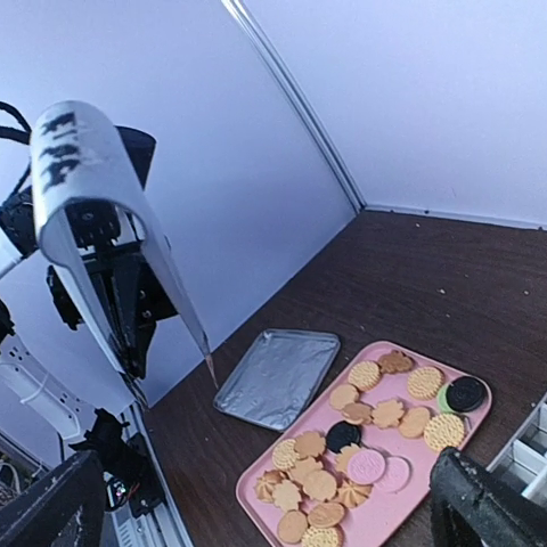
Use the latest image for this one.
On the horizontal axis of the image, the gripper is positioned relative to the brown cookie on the left.
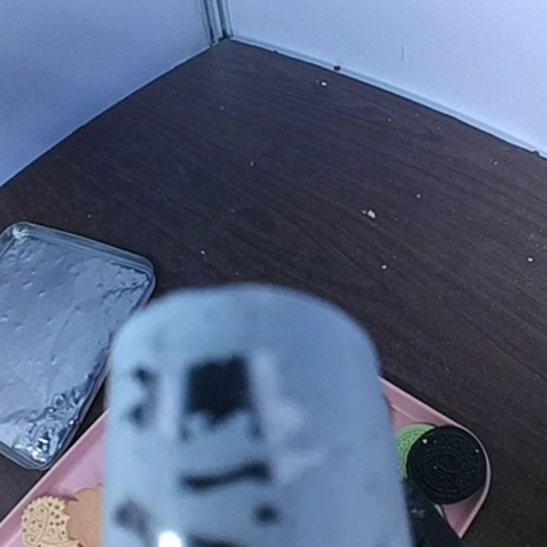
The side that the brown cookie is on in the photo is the left.
